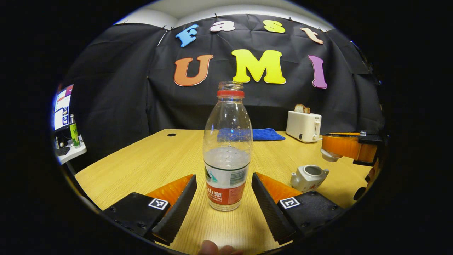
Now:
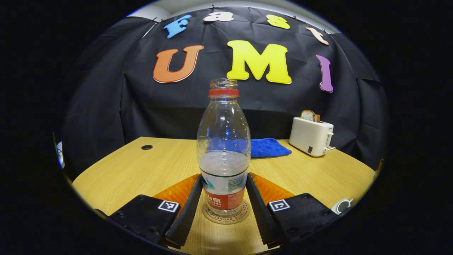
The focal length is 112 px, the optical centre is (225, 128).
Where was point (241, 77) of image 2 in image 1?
[244, 80]
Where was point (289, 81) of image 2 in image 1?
[283, 81]
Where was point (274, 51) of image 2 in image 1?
[270, 57]
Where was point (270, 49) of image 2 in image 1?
[267, 55]
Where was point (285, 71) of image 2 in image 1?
[279, 73]
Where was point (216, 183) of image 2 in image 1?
moved
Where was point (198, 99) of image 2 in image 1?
[211, 98]
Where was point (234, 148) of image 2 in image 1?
moved
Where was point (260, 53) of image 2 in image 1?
[258, 59]
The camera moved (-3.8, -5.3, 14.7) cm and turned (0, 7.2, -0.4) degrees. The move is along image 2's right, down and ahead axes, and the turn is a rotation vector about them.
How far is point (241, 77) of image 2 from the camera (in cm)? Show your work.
In image 1: (244, 80)
Lens distortion: too large to triangulate
Depth by eye ~ 46.5 cm
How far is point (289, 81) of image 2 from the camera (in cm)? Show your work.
In image 1: (283, 81)
Lens distortion: too large to triangulate
Depth by eye ~ 44.7 cm
